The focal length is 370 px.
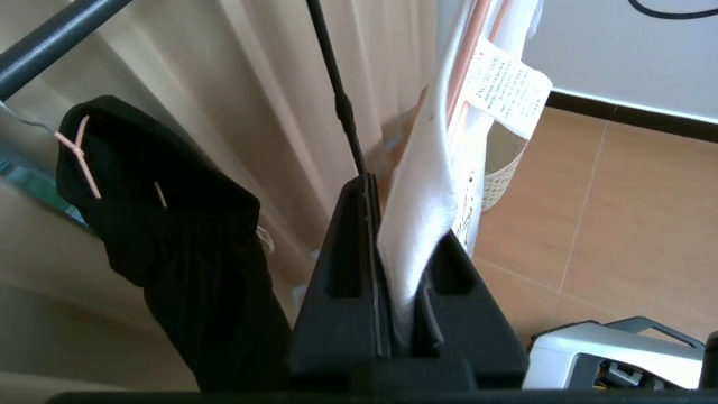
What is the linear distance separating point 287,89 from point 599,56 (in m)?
1.10

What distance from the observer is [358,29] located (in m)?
1.01

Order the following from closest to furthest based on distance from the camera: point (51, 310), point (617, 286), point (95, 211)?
point (95, 211) → point (51, 310) → point (617, 286)

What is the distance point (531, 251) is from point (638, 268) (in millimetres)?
326

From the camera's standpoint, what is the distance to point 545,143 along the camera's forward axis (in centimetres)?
149.6

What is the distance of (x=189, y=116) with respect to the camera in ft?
2.26

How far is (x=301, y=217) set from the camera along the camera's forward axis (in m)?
1.24

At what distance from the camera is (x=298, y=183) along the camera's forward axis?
3.737 ft

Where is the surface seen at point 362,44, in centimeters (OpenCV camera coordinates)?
(2.2, -46.2, 105.7)

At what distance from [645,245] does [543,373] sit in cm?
65.9

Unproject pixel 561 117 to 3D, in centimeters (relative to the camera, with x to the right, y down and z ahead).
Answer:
(87.3, -36.4, 153.2)

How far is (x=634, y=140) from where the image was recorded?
1.40 metres

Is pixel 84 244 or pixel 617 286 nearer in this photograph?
pixel 84 244

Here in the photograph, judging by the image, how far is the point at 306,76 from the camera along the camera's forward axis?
94.0 cm

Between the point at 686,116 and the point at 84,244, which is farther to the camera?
the point at 686,116

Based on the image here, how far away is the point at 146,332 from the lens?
0.78m

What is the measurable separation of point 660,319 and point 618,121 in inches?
30.31

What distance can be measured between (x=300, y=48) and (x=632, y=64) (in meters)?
1.13

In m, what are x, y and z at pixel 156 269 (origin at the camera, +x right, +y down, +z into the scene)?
(-0.174, 0.058, 0.317)

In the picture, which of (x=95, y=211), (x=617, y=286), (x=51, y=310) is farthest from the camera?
(x=617, y=286)

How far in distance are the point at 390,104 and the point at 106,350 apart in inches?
44.35

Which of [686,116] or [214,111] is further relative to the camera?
[686,116]

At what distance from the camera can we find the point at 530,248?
1299mm
